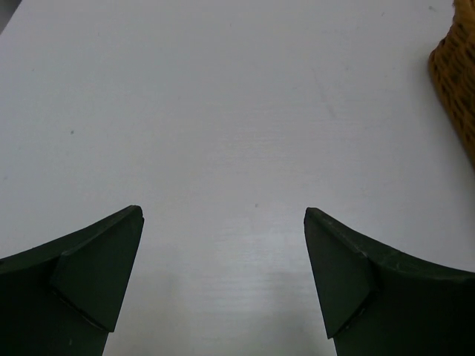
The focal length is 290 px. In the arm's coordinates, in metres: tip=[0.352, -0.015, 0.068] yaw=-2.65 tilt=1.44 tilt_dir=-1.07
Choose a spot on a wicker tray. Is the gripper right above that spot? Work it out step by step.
Wicker tray: pixel (453, 59)
Going straight down, the gripper lands at: (228, 251)
Error right in the image ≈ 0.186 m
Error up in the image ≈ 0.146 m
Image right, in the arm's axes = (cos(yaw), sin(yaw)) = (cos(-2.65), sin(-2.65)) = (-0.882, -0.472)
Image up, in the arm's axes = (-sin(yaw), cos(yaw)) = (0.472, -0.882)
Move = error right × image right + error up × image up = 0.186 × (-0.882, -0.472) + 0.146 × (0.472, -0.882) = (-0.095, -0.217) m
Target = tip + move = (0.352, -0.015) + (-0.095, -0.217) = (0.257, -0.232) m
Distance to move = √((-0.095)² + (-0.217)²) = 0.237 m
Lined up (within 0.02 m)? 0.237 ≥ 0.02, so no
